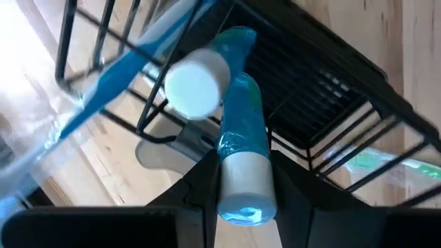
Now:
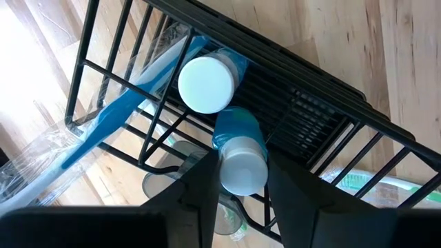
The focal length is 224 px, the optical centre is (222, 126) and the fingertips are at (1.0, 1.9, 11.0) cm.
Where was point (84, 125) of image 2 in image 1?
[81, 88]
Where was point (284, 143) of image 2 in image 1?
[290, 116]
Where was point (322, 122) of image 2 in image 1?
[333, 99]
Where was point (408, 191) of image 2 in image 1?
[416, 169]
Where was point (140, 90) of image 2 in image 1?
[142, 53]
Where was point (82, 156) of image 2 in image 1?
[82, 123]
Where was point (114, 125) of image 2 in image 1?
[116, 90]
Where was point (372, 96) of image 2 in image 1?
[386, 69]
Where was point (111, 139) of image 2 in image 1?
[113, 106]
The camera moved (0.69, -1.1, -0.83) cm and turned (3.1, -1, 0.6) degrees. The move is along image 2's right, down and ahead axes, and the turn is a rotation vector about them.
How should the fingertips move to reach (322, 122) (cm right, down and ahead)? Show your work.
In image 1: (333, 99)
Lens distortion: small
With the camera's turn undone = (333, 99) rotated by (-3.1, 1, -0.6) degrees = (337, 110)
Disparity in x = 337 - 322 = 15 px
Pixels from centre = 337 - 222 = 115 px
Depth = (focal length × move right - pixels from centre × move ahead) / disparity = (224 × 0.69 - 115 × (-0.83)) / 15 = (154.56 - (-95.45)) / 15 = 250.01 / 15 = 16.7 cm
Right of the camera = (x - centre x) × depth / focal length = (322 - 222) × 16.7 / 224 = 7.5 cm
Down from the camera = (y - centre y) × depth / focal length = (122 - 126) × 16.7 / 224 = -0.3 cm
From the fingertips = (right, down, depth) - fingertips = (7.5, -0.3, 16.7) - (1.0, 1.9, 11.0) = (6.5, -2.2, 5.7) cm
Between the fingers? no
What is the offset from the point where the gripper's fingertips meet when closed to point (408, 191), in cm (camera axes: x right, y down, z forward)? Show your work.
In image 1: (416, 169)
Lens distortion: small
With the camera's turn undone = (416, 169) rotated by (-3.1, 1, -0.6) degrees = (426, 180)
Disparity in x = 426 - 408 = 18 px
Pixels from centre = 426 - 222 = 204 px
Depth = (focal length × move right - pixels from centre × move ahead) / disparity = (224 × 0.69 - 204 × (-0.83)) / 18 = (154.56 - (-169.32)) / 18 = 323.88 / 18 = 18.0 cm
Right of the camera ≈ 15.2 cm
Down from the camera ≈ 5.3 cm
From the fingertips = (right, down, depth) - fingertips = (15.2, 5.3, 18.0) - (1.0, 1.9, 11.0) = (14.2, 3.4, 7.0) cm
Between the fingers? no
